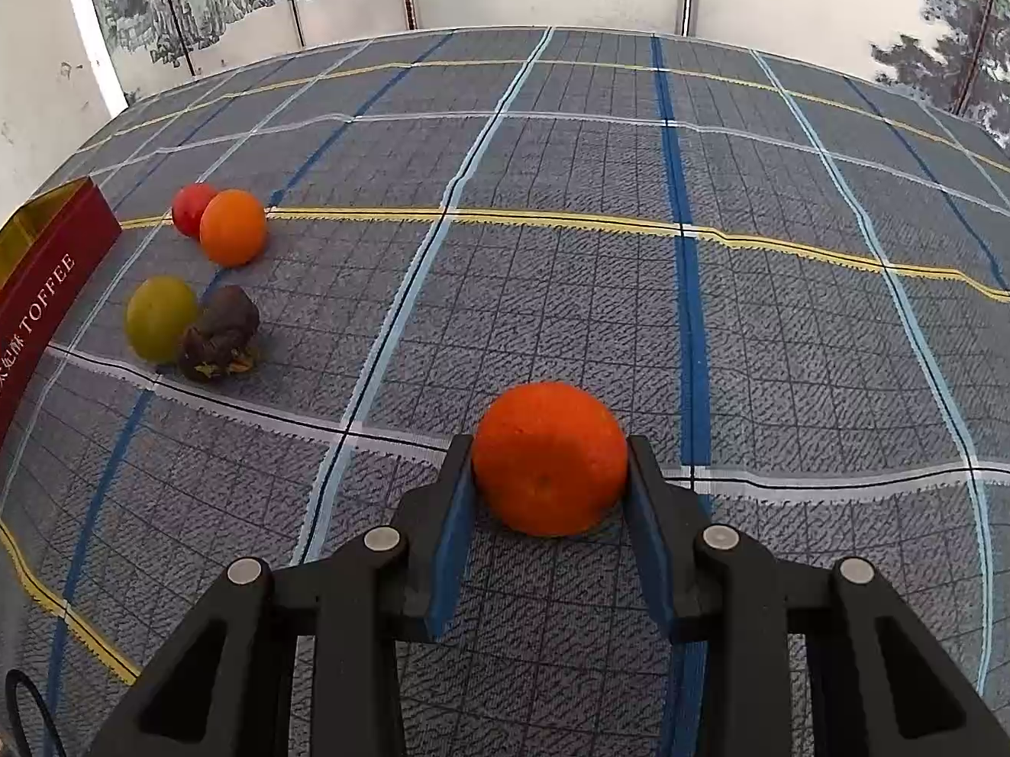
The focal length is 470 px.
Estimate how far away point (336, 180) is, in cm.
22.9
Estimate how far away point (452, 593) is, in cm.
7.5
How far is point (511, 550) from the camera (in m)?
0.112
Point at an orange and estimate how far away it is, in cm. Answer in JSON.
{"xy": [550, 459], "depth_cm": 9.9}
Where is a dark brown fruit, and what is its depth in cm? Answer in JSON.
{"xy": [221, 333], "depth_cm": 13.1}
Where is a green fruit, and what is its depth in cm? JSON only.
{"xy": [160, 320], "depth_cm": 13.4}
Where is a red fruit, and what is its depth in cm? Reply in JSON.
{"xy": [191, 209], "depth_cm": 19.2}
